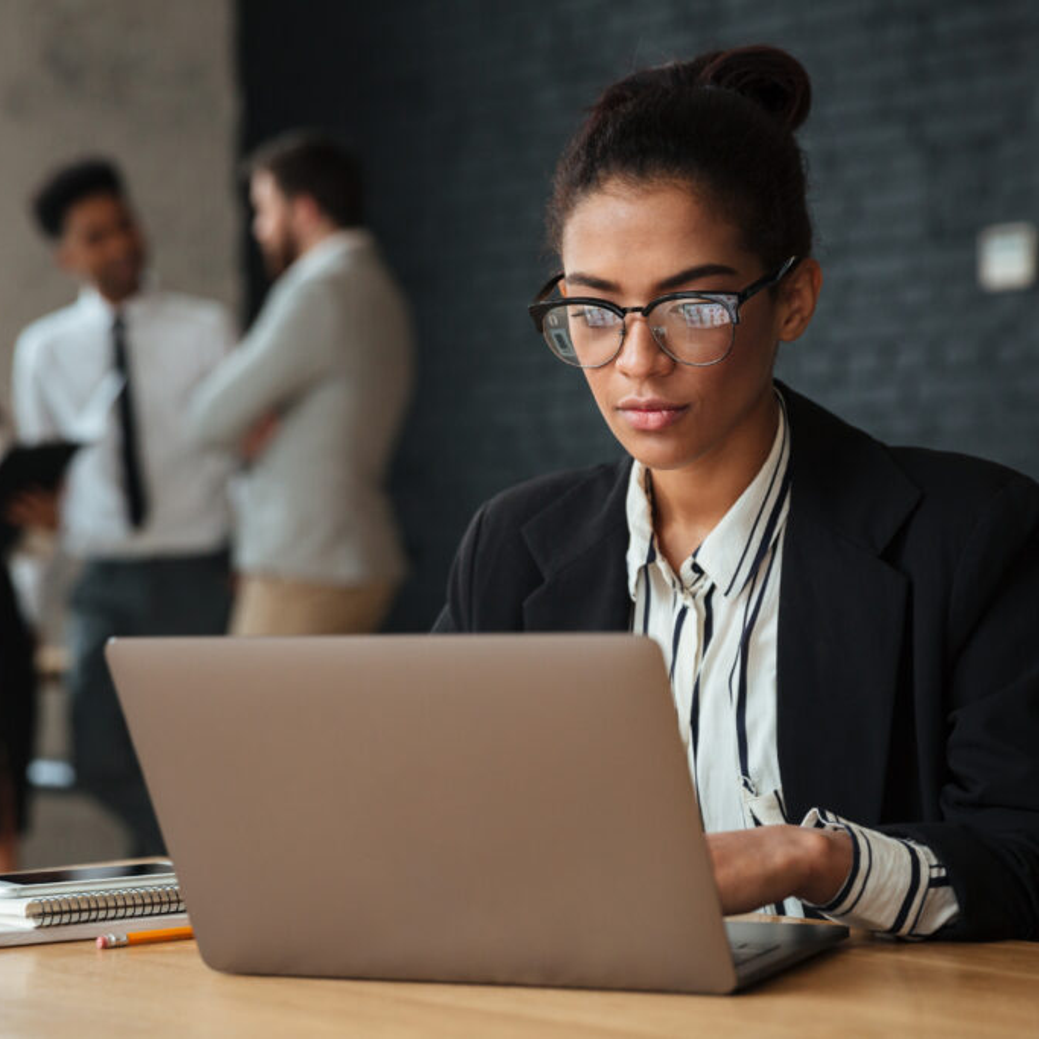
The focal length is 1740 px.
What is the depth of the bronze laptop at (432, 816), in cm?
92.5
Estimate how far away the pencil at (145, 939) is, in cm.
114.7
